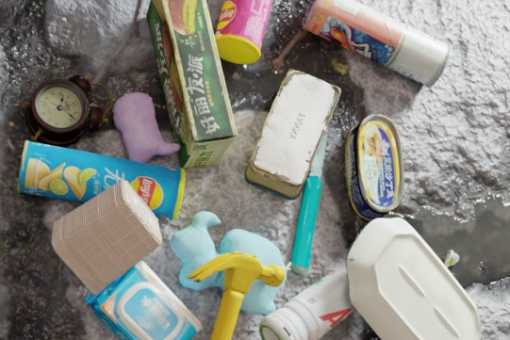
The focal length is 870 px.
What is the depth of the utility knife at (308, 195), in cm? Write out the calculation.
Edge pixels: (322, 135), (301, 275)
Physical size across the view ≈ 20.3 cm
Size in pixels = √((322 - 301)² + (275 - 135)²) = 142 px
Depth = focal length · physical size / size in pixels = 870 · 20.3 / 142 = 124.4 cm
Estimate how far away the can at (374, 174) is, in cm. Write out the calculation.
Edge pixels: (370, 115), (376, 218)
Physical size across the view ≈ 14.9 cm
Size in pixels = √((376 - 370)² + (218 - 115)²) = 103 px
Depth = focal length · physical size / size in pixels = 870 · 14.9 / 103 = 125.9 cm
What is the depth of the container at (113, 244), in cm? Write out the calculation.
Edge pixels: (65, 263), (145, 202)
Physical size across the view ≈ 12.8 cm
Size in pixels = √((145 - 65)² + (263 - 202)²) = 101 px
Depth = focal length · physical size / size in pixels = 870 · 12.8 / 101 = 110.3 cm
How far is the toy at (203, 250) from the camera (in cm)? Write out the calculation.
Edge pixels: (170, 239), (281, 286)
Physical size across the view ≈ 16.3 cm
Size in pixels = √((281 - 170)² + (286 - 239)²) = 121 px
Depth = focal length · physical size / size in pixels = 870 · 16.3 / 121 = 117.2 cm
